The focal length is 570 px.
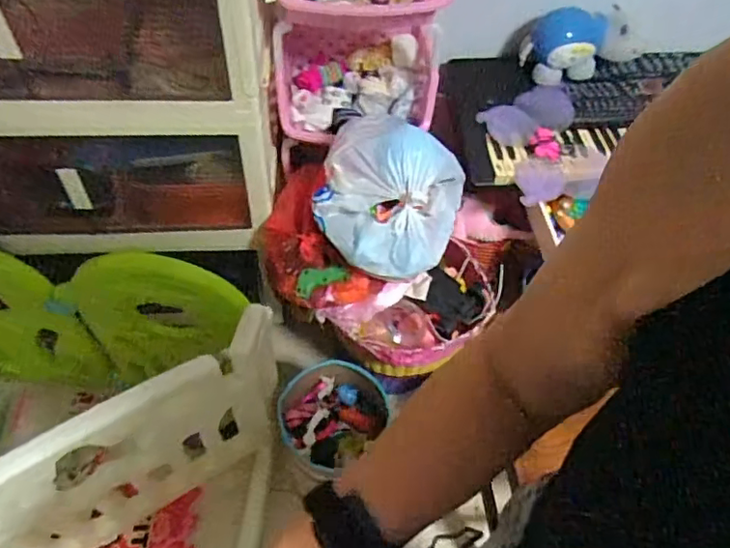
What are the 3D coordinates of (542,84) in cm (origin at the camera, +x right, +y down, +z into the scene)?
(42.2, -45.4, 130.3)

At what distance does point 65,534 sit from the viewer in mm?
1064

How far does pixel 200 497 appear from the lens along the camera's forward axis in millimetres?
1376

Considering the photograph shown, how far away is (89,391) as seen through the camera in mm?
1429

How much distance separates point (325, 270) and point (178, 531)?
2.295 ft

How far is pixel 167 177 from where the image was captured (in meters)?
1.094

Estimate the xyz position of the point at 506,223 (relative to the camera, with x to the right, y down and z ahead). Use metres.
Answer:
(0.339, -0.128, 1.349)

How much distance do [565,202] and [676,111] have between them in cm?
101.2

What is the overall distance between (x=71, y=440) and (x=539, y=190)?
0.929 metres

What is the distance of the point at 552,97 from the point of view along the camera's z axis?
1.306 meters

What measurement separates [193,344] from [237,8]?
70.9cm

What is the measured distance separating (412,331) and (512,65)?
2.122 feet

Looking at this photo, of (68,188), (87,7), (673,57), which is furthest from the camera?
(673,57)

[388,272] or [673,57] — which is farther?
[673,57]

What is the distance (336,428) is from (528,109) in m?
0.833

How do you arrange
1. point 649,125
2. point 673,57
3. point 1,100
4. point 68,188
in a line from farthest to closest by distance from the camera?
point 673,57 > point 68,188 > point 1,100 > point 649,125

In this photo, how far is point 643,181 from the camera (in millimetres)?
287

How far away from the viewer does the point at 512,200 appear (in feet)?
4.419

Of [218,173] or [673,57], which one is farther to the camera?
[673,57]

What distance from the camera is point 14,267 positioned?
3.327ft

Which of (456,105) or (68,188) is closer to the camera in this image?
(68,188)

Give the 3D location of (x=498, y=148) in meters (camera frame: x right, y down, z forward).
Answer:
(0.290, -0.277, 1.201)

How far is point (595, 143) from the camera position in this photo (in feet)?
4.004
